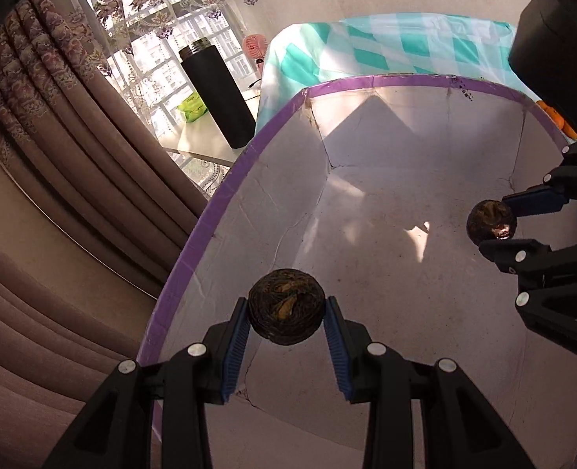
Prompt: What's the camera's distance to the black cylindrical flask at (219, 99)?
[1] 13.8 inches
[2] 30.1 inches
[3] 65.5 inches
Response: 1

Prompt: Estimate how far from the lens the surface at (340, 216) is.
[1] 16.9 inches
[2] 10.3 inches
Response: 2

Prompt: What's the range from the camera to the surface at (185, 235)?
[1] 28.4 inches
[2] 4.0 inches
[3] 14.8 inches
[4] 7.8 inches
Response: 1

